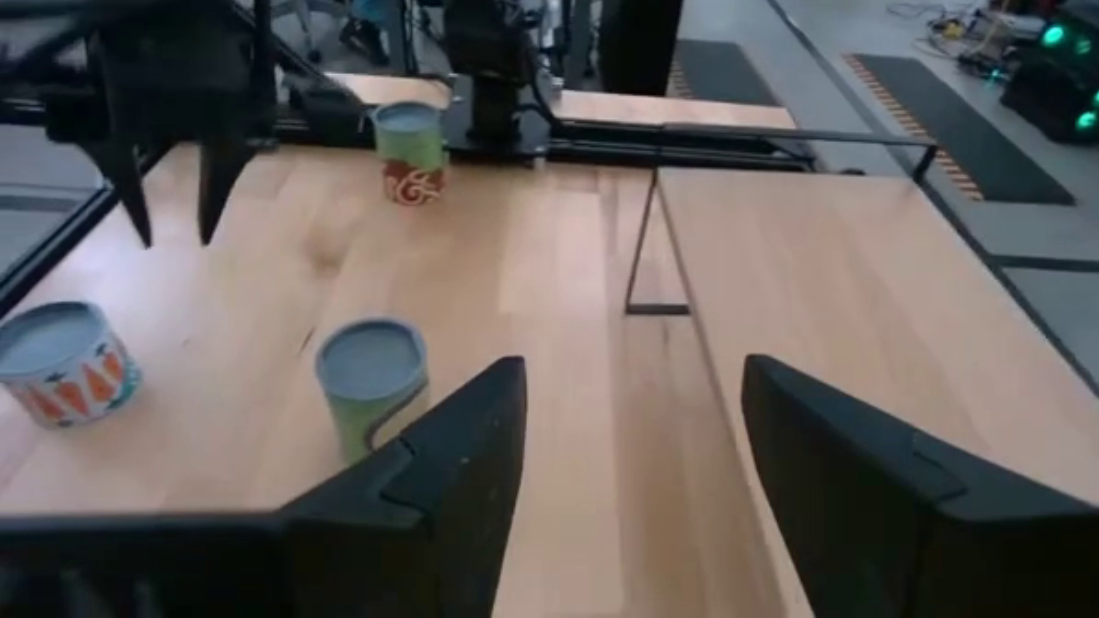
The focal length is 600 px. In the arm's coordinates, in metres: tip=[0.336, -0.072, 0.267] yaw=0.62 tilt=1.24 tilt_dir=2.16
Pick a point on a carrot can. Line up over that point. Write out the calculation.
Carrot can: pixel (67, 366)
Where the gripper would land: below the picture
Error right in the picture ≈ -0.318 m
Error up in the picture ≈ 0.176 m
Picture right, in the arm's axes = (cos(yaw), sin(yaw)) = (cos(0.62), sin(0.62)) = (0.814, 0.581)
Picture up, in the arm's axes = (-sin(yaw), cos(yaw)) = (-0.581, 0.814)
Move = error right × picture right + error up × picture up = -0.318 × (0.814, 0.581) + 0.176 × (-0.581, 0.814) = (-0.361, -0.041) m
Goal = tip + move = (0.336, -0.072) + (-0.361, -0.041) = (-0.025, -0.113) m
Distance to move = √((-0.361)² + (-0.041)²) = 0.363 m
Already lined up (within 0.02 m)? 0.363 ≥ 0.02, so no
